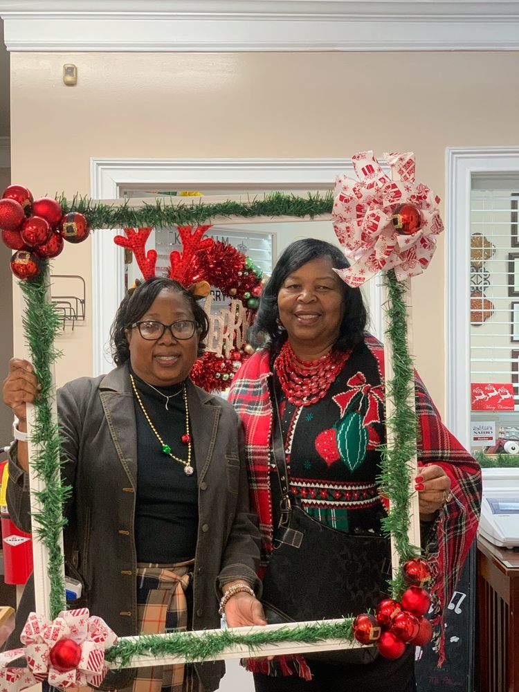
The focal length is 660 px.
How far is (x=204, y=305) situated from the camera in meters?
1.26

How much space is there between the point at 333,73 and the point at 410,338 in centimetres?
182

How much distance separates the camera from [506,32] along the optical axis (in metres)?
2.69

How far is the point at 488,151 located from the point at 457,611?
1809 mm

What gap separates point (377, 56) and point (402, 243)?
183 cm

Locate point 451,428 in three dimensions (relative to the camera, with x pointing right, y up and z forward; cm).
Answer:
(80, -34, 276)

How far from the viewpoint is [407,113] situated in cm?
271

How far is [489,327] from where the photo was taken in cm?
281

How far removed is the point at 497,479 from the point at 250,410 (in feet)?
6.04

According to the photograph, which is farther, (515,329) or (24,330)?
(515,329)

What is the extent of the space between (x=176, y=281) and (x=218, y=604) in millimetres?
585

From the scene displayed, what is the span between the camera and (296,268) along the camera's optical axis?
4.25ft

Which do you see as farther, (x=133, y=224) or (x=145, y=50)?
(x=145, y=50)

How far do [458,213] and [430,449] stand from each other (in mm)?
1602

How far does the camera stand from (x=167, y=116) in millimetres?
2686

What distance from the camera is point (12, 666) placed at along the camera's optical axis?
1.12 m

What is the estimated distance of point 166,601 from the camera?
1.16 meters

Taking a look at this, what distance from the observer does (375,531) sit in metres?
1.28

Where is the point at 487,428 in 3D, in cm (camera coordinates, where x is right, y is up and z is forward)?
(97, -35, 283)

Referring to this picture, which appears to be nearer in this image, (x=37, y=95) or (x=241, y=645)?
(x=241, y=645)

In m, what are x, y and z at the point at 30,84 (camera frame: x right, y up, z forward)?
(-0.92, 1.05, 2.65)
